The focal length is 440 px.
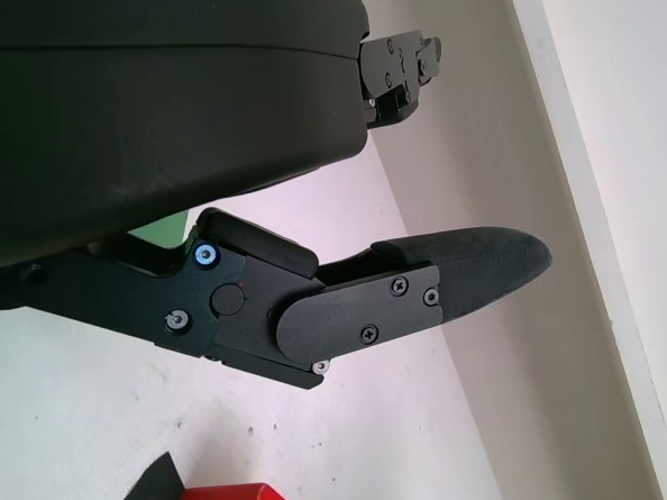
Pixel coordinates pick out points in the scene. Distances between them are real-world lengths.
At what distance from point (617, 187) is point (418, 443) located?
35.0 centimetres

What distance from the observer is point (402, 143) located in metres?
0.553

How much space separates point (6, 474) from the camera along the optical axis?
14.9 cm

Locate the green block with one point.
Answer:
(160, 227)

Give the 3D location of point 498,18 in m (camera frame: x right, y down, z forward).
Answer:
(0.178, -0.250, 0.473)

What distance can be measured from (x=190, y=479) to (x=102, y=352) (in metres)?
0.078

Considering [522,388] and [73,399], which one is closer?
[73,399]

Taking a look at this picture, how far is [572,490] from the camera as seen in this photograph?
629 mm

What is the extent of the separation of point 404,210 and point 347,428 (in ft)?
1.027

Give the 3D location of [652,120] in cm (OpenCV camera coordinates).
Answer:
(33.1, -13.4, 45.5)

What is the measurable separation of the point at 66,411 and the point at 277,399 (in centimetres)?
13.8

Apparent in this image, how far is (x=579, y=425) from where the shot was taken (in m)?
0.594

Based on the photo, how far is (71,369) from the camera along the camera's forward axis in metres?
0.177

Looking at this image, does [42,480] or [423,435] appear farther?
[423,435]

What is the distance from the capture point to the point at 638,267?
0.501 m

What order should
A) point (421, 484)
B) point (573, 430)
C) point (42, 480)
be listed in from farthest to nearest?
1. point (573, 430)
2. point (421, 484)
3. point (42, 480)

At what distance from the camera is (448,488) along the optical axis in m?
0.497

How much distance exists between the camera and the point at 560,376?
0.579 metres
